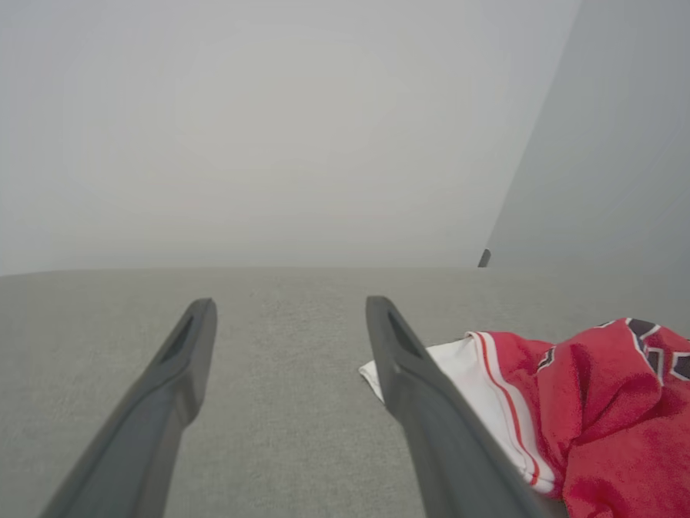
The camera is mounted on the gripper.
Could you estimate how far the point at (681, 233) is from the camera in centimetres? The point at (681, 233) appears at a camera distance of 112.3 centimetres.
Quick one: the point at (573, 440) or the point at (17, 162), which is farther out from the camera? For the point at (17, 162) versus the point at (573, 440), the deeper object is the point at (17, 162).
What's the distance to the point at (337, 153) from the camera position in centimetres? The point at (337, 153) has a depth from the camera of 64.2 centimetres.
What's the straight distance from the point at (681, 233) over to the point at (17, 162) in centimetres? Measured point to point, the point at (681, 233) and the point at (17, 162) are 154.1 centimetres apart.
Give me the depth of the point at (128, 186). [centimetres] The point at (128, 186) appears at a camera distance of 56.7 centimetres.
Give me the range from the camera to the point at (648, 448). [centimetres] The point at (648, 448) sits 23.8 centimetres from the camera.
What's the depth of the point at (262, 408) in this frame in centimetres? Judging by eye, the point at (262, 408) is 27.8 centimetres from the camera.
